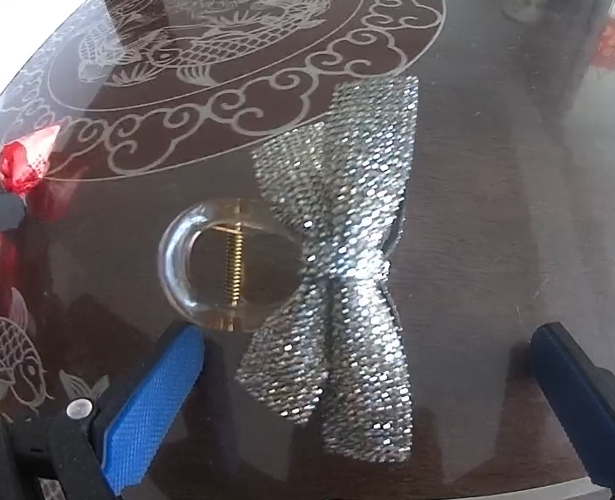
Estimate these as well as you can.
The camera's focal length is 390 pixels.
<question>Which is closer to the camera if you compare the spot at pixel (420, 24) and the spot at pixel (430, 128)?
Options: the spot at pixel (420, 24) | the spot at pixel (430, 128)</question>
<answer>the spot at pixel (430, 128)</answer>
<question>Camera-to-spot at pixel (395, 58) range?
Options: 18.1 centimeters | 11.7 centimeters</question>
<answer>18.1 centimeters</answer>
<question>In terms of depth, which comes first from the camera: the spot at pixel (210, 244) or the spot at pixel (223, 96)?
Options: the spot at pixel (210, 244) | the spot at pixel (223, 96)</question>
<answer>the spot at pixel (210, 244)</answer>
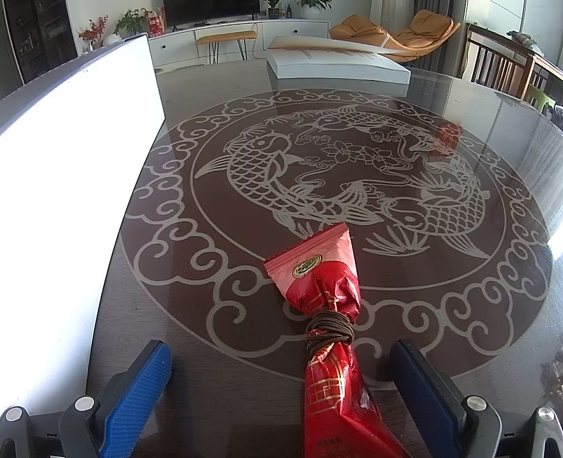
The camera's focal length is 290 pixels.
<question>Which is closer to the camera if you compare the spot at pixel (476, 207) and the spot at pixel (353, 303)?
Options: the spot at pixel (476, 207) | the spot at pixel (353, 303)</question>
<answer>the spot at pixel (353, 303)</answer>
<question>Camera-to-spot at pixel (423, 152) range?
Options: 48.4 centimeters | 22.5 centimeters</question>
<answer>22.5 centimeters</answer>
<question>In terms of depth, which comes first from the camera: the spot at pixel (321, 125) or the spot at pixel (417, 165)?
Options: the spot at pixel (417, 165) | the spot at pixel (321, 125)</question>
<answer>the spot at pixel (417, 165)</answer>
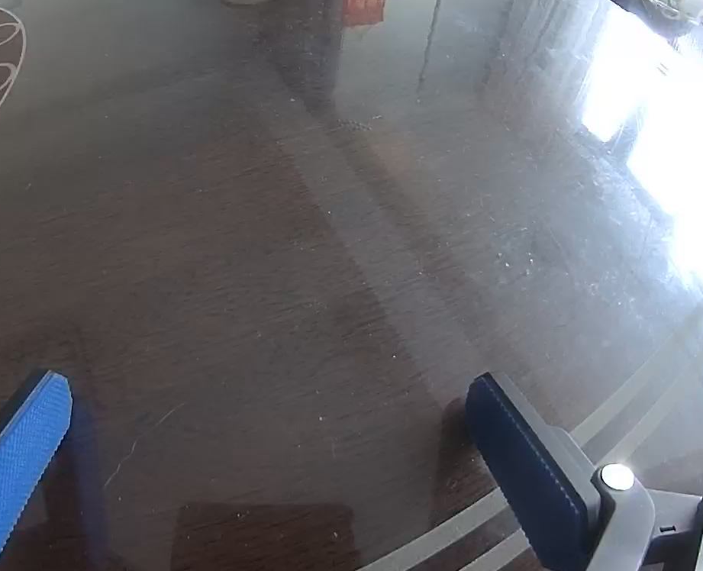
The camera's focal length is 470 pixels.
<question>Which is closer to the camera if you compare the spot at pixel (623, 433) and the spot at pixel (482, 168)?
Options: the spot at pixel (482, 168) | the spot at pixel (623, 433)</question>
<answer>the spot at pixel (623, 433)</answer>
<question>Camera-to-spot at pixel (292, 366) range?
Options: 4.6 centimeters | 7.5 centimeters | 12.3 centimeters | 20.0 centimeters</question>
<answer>12.3 centimeters</answer>
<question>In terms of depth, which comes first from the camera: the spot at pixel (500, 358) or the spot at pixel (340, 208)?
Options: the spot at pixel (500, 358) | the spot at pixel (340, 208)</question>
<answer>the spot at pixel (500, 358)</answer>
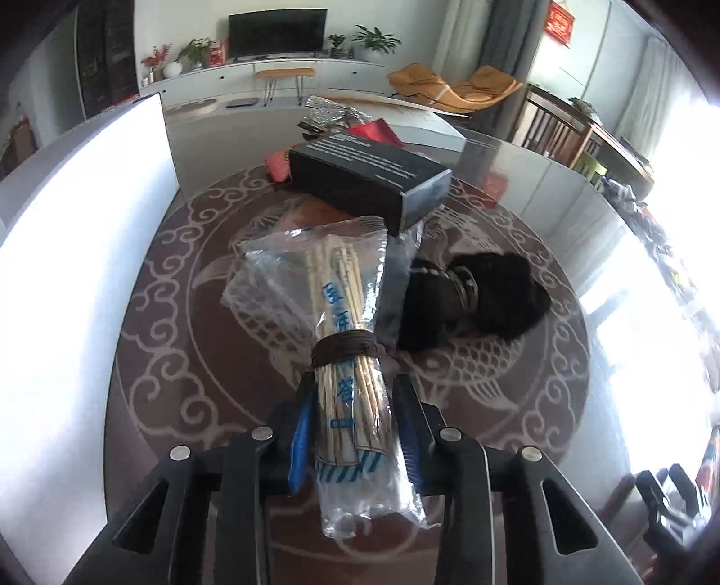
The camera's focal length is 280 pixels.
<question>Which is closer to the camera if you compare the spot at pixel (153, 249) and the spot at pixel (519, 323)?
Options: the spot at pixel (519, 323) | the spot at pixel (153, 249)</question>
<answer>the spot at pixel (519, 323)</answer>
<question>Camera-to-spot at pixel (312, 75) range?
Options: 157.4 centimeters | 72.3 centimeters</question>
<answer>157.4 centimeters</answer>
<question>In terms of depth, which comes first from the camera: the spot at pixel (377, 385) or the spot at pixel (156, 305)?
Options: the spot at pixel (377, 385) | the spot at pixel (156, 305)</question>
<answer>the spot at pixel (377, 385)</answer>
